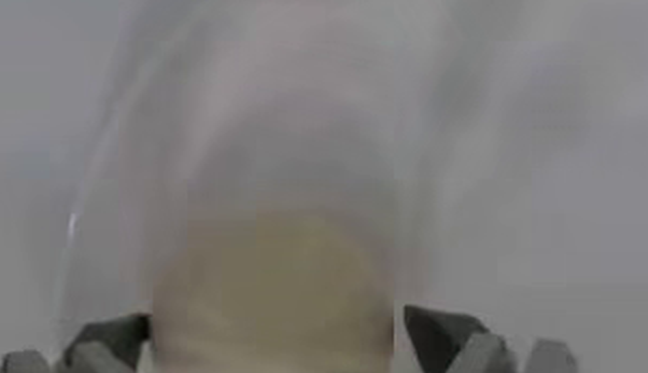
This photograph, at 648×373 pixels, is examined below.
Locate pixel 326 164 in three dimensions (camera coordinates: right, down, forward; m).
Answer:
(0.000, -0.007, 0.245)

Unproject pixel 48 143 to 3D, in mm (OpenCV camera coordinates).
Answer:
(-98, -15, 245)

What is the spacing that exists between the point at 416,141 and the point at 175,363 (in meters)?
0.110

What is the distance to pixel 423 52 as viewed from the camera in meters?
0.243

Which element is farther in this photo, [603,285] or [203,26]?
[603,285]

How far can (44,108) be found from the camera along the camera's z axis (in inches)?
9.63

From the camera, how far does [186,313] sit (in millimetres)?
232

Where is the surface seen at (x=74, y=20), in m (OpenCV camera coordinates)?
(-0.089, -0.059, 0.245)

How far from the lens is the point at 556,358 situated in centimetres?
18.6

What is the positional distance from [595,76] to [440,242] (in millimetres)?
77

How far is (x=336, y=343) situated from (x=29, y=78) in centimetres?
14.1

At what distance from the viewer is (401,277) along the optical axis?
0.824ft

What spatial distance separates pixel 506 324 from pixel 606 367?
3.8 cm

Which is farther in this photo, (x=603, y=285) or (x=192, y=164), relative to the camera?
(x=603, y=285)

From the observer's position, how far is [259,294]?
234mm

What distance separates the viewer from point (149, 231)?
228 millimetres

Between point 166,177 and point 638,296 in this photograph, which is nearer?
point 166,177

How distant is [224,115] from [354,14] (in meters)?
0.054

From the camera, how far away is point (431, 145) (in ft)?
0.817

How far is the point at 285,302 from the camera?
0.766 feet
